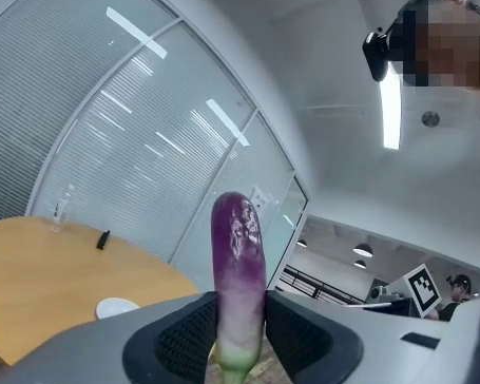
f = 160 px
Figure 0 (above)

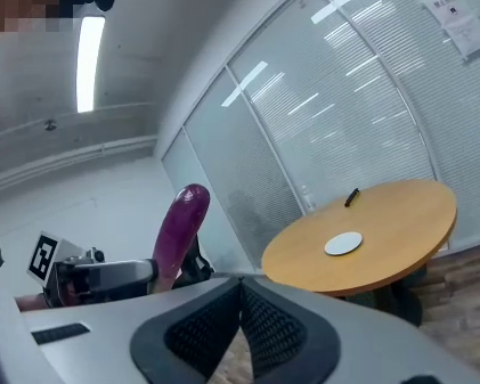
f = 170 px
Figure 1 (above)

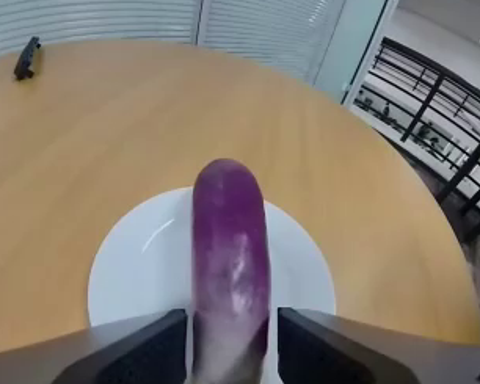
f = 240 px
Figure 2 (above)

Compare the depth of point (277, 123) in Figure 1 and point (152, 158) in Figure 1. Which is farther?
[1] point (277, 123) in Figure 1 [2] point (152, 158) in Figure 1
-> 2
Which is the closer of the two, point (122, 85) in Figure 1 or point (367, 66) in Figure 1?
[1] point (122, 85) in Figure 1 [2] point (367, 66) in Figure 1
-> 2
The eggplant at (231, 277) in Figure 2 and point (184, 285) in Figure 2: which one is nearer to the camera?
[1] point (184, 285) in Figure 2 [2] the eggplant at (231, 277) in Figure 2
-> 2
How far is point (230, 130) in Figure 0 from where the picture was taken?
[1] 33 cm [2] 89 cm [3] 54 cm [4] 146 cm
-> 4
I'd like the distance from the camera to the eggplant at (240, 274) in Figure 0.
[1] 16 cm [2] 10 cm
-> 2
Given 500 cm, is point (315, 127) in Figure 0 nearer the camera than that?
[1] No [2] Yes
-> 2
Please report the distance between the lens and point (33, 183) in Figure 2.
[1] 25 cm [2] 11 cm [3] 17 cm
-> 3
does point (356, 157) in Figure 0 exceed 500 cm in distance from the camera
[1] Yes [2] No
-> 2
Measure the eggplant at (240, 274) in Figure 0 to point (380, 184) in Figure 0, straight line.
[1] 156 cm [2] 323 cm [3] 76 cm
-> 2
